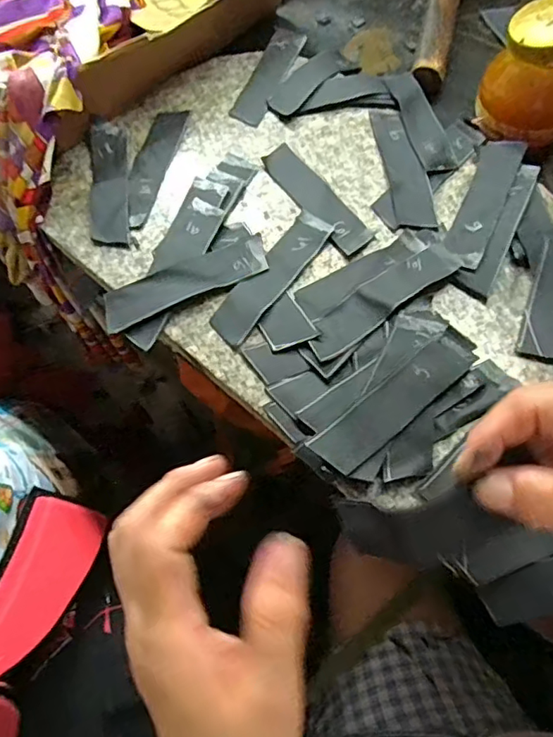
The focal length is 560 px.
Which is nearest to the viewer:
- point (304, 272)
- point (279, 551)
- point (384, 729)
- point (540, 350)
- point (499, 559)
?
point (279, 551)

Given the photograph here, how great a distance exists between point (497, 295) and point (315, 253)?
0.128m

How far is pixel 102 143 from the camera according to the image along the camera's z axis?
0.452 m

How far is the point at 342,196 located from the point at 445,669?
0.402m

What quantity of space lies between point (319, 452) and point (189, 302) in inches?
5.60

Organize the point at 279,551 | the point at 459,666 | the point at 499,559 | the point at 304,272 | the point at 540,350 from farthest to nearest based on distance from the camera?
the point at 459,666 > the point at 304,272 > the point at 540,350 > the point at 499,559 > the point at 279,551

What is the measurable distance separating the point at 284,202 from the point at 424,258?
114 mm

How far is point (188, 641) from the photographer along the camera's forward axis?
0.653 feet

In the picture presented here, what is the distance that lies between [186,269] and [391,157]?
183 mm

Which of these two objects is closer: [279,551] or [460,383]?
[279,551]

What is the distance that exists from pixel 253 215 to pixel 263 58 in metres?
0.177

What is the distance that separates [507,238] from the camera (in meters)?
0.391

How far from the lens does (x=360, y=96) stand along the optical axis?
1.525 ft

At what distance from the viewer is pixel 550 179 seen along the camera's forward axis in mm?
444

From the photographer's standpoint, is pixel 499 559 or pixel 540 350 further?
pixel 540 350

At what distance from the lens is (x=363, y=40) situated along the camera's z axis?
532 mm

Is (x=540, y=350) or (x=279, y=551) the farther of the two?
(x=540, y=350)

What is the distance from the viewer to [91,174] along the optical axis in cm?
44.9

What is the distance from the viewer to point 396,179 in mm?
422

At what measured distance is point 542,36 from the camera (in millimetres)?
376

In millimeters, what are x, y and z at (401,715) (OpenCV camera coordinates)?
(100, 276, 441)

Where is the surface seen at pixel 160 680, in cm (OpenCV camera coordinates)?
(-4.1, 11.2, 20.1)

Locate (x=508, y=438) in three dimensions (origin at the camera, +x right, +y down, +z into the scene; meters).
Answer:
(0.091, 0.027, 0.217)
